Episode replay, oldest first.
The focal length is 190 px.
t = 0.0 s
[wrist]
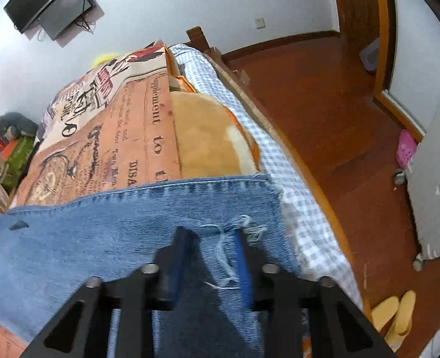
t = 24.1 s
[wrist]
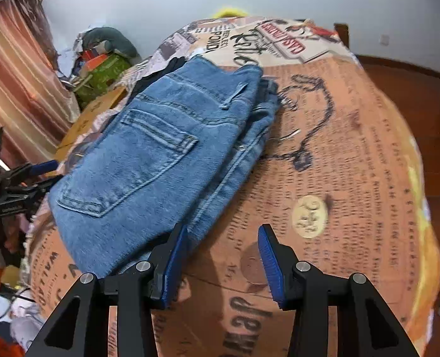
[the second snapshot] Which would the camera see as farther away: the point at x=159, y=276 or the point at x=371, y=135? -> As for the point at x=159, y=276 and the point at x=371, y=135, the farther away is the point at x=371, y=135.
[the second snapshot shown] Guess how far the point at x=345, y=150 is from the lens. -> The point at x=345, y=150 lies at roughly 18.8 centimeters from the camera.
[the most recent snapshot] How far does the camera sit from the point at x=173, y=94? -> The point at x=173, y=94 is at a depth of 22.2 centimeters.
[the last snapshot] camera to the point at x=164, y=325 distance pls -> By my estimate, the point at x=164, y=325 is 10.9 centimeters from the camera.
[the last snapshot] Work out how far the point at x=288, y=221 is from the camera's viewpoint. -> The point at x=288, y=221 appears at a camera distance of 16.0 centimeters.
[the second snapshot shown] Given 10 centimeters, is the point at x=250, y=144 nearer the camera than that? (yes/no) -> no
